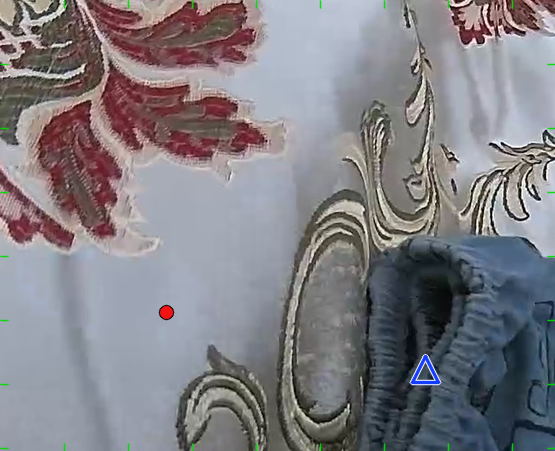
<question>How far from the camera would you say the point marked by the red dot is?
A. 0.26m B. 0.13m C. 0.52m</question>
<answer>B</answer>
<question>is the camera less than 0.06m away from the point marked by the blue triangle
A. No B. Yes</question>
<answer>A</answer>
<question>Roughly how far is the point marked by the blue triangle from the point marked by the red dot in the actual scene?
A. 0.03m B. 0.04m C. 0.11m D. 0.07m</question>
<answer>D</answer>
